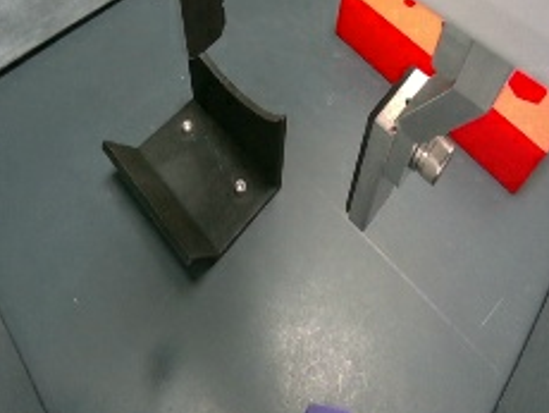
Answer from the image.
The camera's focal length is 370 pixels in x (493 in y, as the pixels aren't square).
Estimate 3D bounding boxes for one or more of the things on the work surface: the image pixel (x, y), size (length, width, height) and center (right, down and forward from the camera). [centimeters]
- black metal bracket: [206, 173]; [11.7, 10.5, 5.9]; [-7.0, -3.6, 31.9] cm

